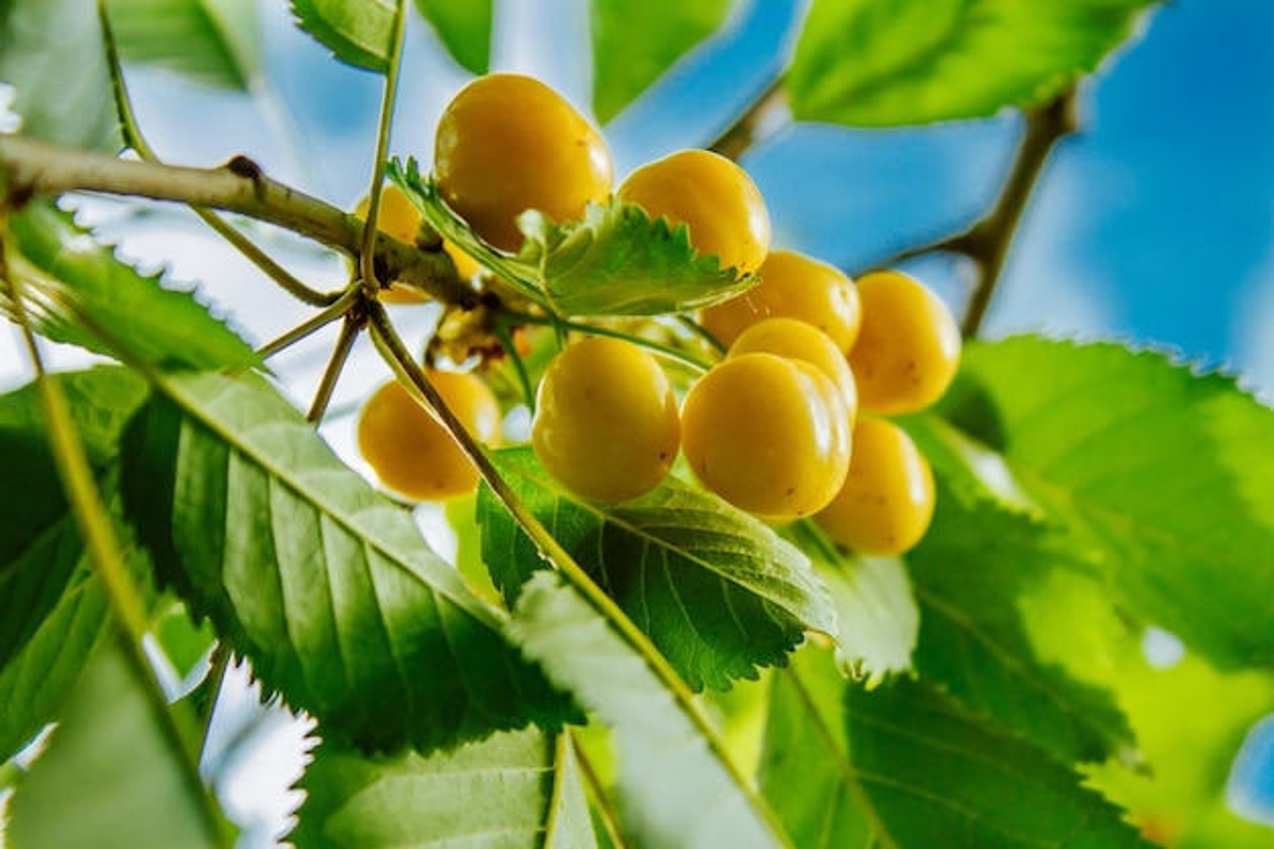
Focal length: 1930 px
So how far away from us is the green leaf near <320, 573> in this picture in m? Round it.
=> roughly 0.20 metres
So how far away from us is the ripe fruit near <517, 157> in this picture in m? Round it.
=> roughly 0.22 metres
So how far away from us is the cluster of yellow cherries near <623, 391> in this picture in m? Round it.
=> roughly 0.21 metres
